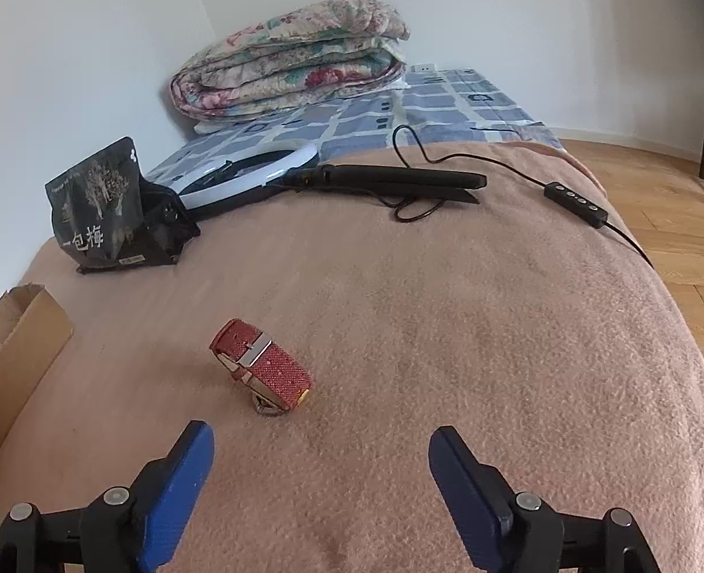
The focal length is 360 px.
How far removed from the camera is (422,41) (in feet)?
3.85

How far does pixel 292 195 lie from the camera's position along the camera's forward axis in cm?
41.1

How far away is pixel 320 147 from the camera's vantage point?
1.971 feet

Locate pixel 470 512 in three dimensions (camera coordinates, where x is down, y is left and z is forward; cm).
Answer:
(5.5, -3.1, 7.2)

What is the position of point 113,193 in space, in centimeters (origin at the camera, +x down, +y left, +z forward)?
(-11.6, 26.8, 33.4)

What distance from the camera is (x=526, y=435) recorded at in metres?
0.15

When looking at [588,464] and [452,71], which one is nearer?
[588,464]

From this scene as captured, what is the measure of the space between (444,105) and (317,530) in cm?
81.1

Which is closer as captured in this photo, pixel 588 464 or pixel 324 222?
pixel 588 464

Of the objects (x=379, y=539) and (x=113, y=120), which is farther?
(x=113, y=120)

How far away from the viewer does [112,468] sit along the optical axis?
169 millimetres

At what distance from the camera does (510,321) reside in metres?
0.20

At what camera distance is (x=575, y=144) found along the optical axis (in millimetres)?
1252

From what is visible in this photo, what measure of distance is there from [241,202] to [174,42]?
1115 mm

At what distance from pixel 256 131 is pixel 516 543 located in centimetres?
95.5

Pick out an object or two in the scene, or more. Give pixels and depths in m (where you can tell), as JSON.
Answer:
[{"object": "folded quilt", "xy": [295, 58], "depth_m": 0.887}, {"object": "black snack bag", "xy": [104, 206], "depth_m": 0.347}, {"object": "ring light", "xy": [249, 169]}, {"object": "black folded stand", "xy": [400, 183], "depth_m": 0.343}, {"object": "remote", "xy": [574, 205], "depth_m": 0.280}]

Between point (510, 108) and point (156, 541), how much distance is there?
2.745 feet

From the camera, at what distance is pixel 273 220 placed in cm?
37.3
